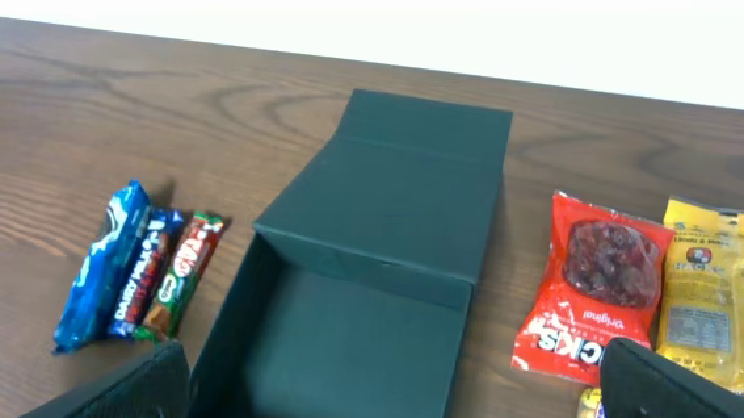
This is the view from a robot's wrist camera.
The gripper should line up with the yellow packet near (738,270); which way should it move sideways?
Answer: Right
The KitKat bar near (201,234) doesn't move. Which way, right or left, does the yellow packet near (738,270) need to travel in the image to reach it?
Answer: Left
Which way along the image's horizontal axis does the yellow packet near (738,270) need to go to meet the blue cookie packet near (110,258)? Reply with left or right.
Answer: Left
